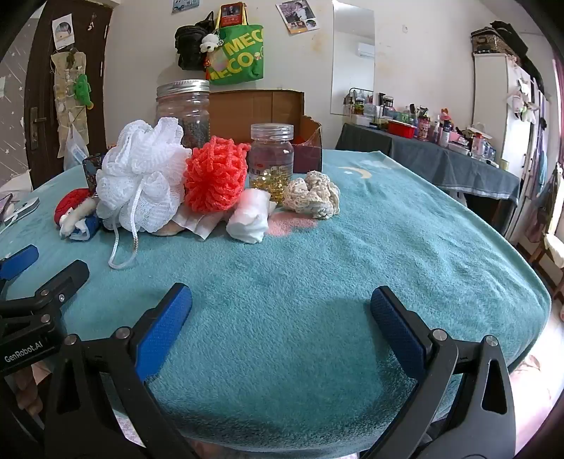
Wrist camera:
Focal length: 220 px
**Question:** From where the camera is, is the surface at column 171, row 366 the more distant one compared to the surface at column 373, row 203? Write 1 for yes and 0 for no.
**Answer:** 0

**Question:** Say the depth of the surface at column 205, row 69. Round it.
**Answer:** Approx. 101 centimetres.

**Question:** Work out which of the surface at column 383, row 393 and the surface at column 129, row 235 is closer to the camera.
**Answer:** The surface at column 383, row 393.

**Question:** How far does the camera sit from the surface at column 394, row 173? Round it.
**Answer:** Approx. 35 centimetres.

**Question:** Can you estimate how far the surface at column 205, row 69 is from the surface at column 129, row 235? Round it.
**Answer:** Approx. 131 centimetres.

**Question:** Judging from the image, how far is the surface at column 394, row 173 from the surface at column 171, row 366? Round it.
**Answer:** Approx. 41 centimetres.

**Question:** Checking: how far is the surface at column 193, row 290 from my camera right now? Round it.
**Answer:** Approx. 11 centimetres.

